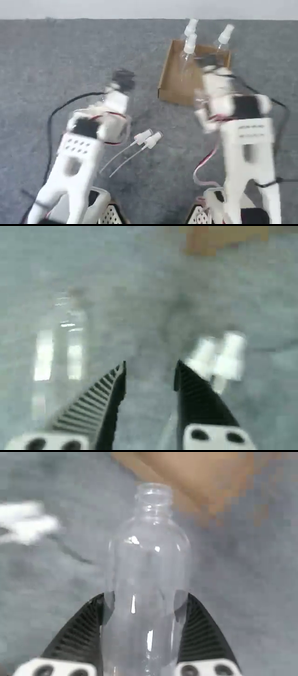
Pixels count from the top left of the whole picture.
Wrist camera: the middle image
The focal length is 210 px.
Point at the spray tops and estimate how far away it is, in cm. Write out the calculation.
Position in the image: (219, 359)
Edges: (201, 337), (242, 374)
Span in the image = sqrt((242 - 201)^2 + (374 - 337)^2) = 55 px
True span ≈ 4.7 cm
Depth = focal length * true span / span in the image = 210 * 4.7 / 55 = 17.9 cm
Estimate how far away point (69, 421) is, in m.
0.08
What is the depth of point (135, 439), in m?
0.19
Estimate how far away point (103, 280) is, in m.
0.26
